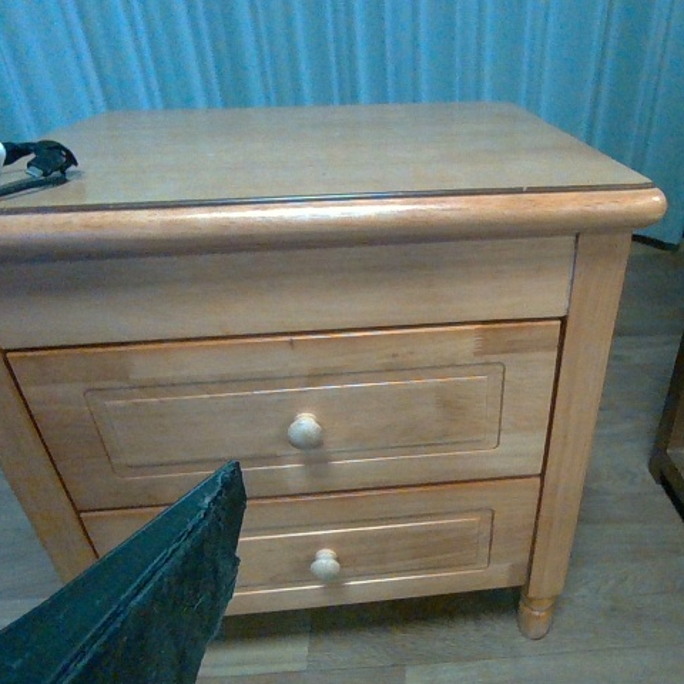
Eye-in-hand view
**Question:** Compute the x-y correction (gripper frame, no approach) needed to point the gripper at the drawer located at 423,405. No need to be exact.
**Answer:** 1cm left / 18cm down

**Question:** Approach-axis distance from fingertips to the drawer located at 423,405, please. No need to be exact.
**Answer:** 27cm

